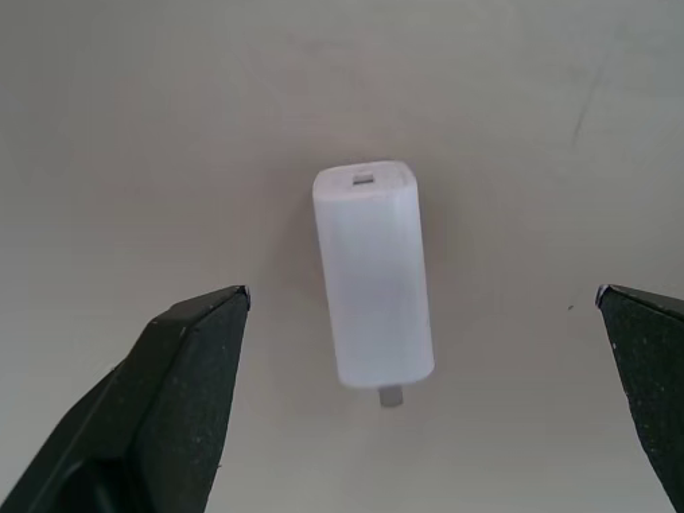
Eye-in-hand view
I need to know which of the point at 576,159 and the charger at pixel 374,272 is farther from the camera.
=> The point at 576,159 is further away.
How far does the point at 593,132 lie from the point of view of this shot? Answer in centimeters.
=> Its depth is about 14.0 cm.
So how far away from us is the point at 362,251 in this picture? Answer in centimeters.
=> Around 11.8 cm.
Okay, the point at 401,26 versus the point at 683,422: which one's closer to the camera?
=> The point at 683,422, it seems.
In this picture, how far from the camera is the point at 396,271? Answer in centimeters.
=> It's roughly 11.9 cm from the lens.
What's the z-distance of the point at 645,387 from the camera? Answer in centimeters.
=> Estimated at 8.4 cm.
